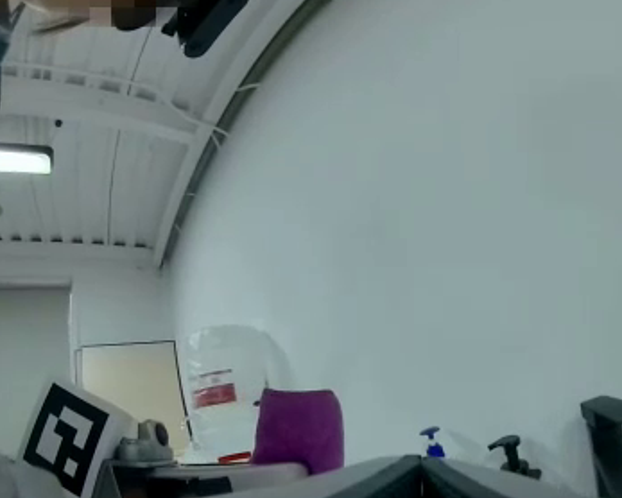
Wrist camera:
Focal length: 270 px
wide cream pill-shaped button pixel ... wide cream pill-shaped button not visible
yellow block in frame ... no
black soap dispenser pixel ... (513, 455)
